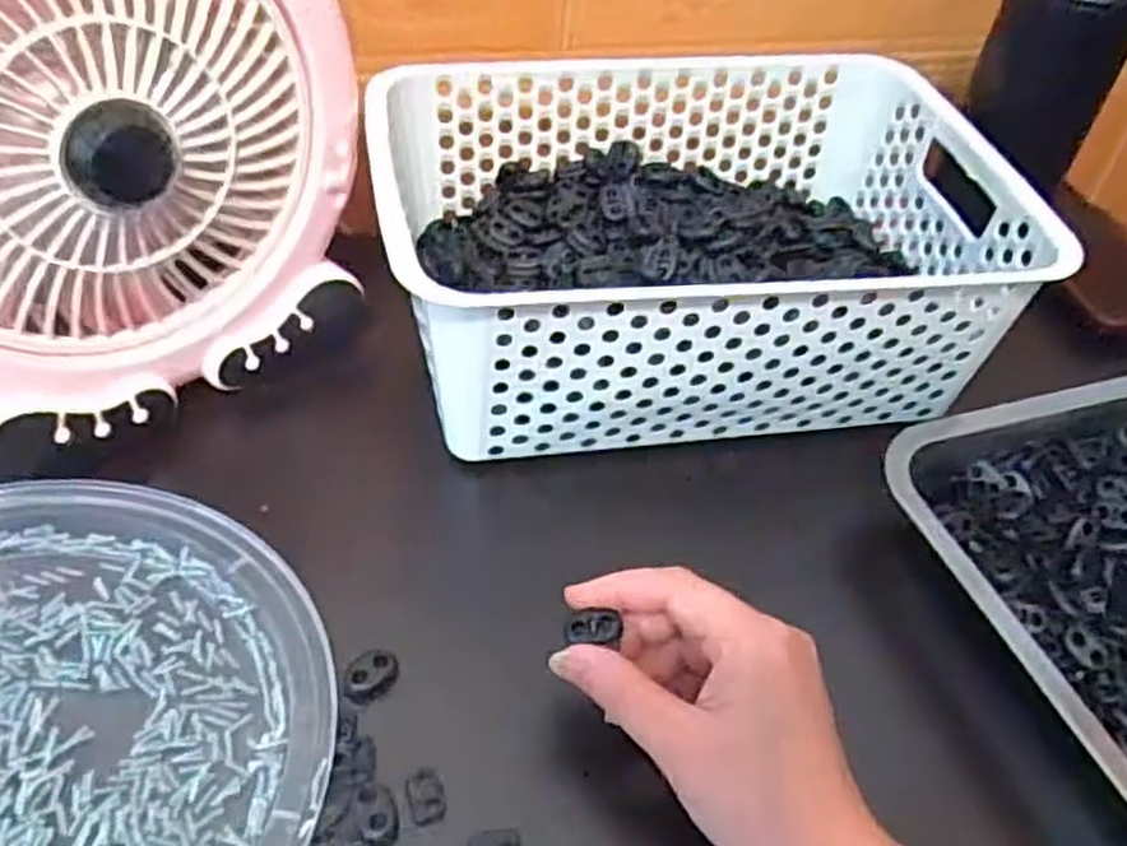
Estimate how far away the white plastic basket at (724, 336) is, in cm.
49.3
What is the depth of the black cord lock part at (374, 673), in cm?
36.4
